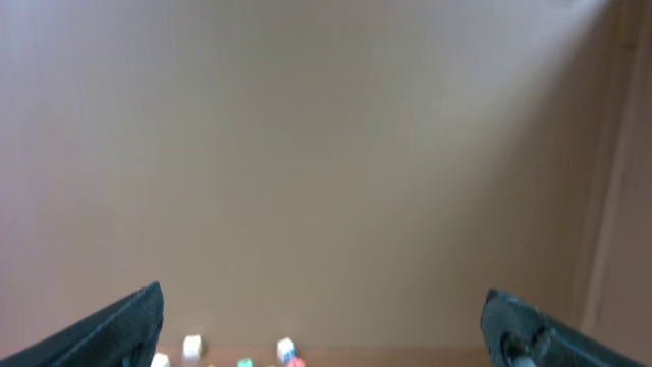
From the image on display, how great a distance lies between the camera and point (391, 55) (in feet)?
1.98

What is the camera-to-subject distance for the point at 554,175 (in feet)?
2.13

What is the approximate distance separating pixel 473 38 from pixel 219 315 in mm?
762

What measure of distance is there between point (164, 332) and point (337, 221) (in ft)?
1.55

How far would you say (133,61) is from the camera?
0.61 metres

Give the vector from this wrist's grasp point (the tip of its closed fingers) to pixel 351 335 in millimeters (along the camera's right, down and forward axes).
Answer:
(65, 308, 642)

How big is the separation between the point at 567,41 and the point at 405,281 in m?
0.55

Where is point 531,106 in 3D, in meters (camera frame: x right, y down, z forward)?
(0.395, -0.144, 0.622)

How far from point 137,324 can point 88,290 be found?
0.81m

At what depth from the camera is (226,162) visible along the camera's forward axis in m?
0.65

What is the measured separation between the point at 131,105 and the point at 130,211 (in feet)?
0.70

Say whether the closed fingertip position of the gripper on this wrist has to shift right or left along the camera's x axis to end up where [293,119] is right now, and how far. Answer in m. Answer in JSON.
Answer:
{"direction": "left", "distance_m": 0.055}

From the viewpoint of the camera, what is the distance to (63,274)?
2.328ft

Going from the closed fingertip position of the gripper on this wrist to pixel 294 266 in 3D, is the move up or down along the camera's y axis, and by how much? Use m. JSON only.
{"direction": "down", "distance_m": 0.143}

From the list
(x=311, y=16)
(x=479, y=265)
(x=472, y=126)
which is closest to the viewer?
(x=311, y=16)

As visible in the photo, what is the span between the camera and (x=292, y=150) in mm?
643

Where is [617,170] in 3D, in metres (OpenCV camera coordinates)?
(0.578, -0.023, 0.641)

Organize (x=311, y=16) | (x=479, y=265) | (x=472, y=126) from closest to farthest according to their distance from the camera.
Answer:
1. (x=311, y=16)
2. (x=472, y=126)
3. (x=479, y=265)

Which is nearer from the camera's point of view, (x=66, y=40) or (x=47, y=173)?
(x=66, y=40)

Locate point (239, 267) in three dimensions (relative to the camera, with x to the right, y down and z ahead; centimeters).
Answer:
(-17.6, 18.1, 70.2)

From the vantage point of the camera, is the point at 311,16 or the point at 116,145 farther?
the point at 116,145

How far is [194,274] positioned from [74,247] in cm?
25.8

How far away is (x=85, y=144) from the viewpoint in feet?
2.12

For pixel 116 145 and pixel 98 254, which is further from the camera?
pixel 98 254

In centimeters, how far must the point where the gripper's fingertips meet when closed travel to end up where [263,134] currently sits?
56.9

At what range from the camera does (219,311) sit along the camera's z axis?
727mm

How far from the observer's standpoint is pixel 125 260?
2.302ft
